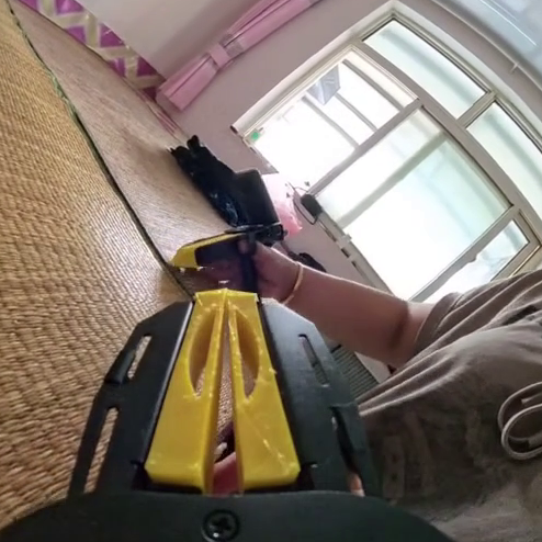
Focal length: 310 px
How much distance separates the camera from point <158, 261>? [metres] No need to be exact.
0.4 metres
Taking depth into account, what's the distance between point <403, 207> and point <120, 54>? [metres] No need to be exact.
2.6 metres
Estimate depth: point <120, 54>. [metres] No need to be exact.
2.0 metres
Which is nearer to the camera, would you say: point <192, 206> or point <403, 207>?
Point <192, 206>
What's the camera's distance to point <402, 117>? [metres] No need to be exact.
2.3 metres
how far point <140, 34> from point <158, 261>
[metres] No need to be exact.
2.6 metres
